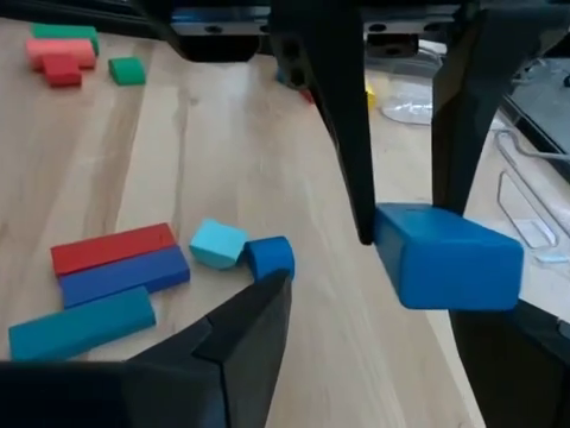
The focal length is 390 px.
How far is it from the fingertips to the blue block at (154, 271)? Reply in plain English.
=> The straight-line distance between the gripper tips and the blue block at (154, 271) is 203 mm.
Please report the left/right offset of the red block at (77, 256) from the gripper. Reply in plain English.
=> The TCP must translate sideways to align with the red block at (77, 256), by 183 mm to the left.
How far forward until the jaws are level with the red block at (77, 256)? Reply in plain English.
=> The red block at (77, 256) lies ahead of the gripper tips, along the gripper axis, by 135 mm.
